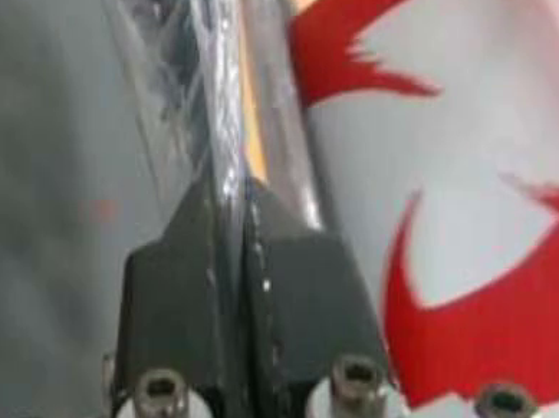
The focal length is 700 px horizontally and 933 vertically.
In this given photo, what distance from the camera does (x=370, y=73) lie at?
47.2cm

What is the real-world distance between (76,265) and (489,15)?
11.87 inches

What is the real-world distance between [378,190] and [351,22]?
108mm

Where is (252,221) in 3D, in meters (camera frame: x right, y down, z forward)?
(-0.006, 0.002, 0.126)

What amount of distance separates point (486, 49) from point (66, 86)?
0.267m

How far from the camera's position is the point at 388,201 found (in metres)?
0.434

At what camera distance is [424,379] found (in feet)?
1.280

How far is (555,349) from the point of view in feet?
1.184

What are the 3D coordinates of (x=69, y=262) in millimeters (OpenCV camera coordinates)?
(-67, 13, 213)

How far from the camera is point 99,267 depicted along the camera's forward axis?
22.7cm

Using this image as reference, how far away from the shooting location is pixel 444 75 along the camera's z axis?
17.18 inches

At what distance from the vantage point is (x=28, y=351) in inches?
7.26

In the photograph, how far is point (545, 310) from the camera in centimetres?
36.8

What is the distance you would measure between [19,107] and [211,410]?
15.0 centimetres

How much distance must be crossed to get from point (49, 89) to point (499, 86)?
269 mm

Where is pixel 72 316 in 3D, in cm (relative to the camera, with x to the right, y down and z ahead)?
(-6.4, 2.5, 20.6)

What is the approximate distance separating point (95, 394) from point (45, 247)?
0.121 ft

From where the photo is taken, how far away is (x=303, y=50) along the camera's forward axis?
0.522 meters
